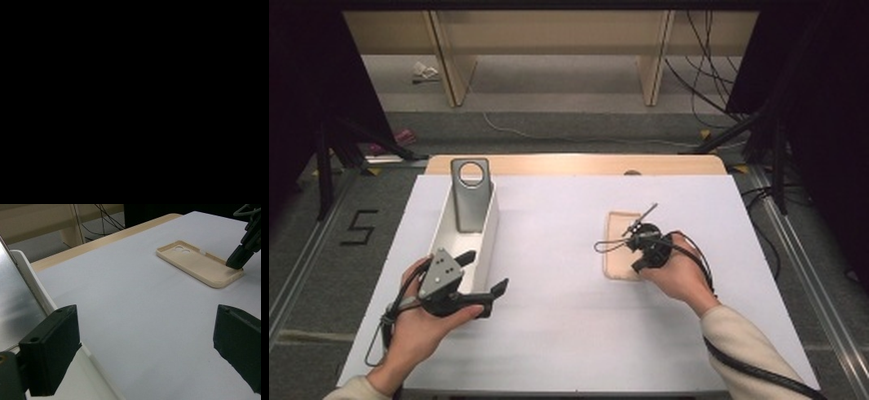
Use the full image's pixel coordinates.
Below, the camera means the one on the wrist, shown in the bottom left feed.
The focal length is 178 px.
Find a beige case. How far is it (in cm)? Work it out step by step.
Pixel: (197, 263)
Edge pixels: (161, 247), (234, 281)
Size in pixels = √((234 - 161)² + (281 - 247)²) = 81 px
Real size ≈ 17.3 cm
Distance = focal length · real size / size in pixels = 178 · 17.3 / 81 = 38.0 cm
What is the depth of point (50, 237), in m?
2.315
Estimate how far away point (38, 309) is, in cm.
24.3
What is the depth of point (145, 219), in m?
1.502
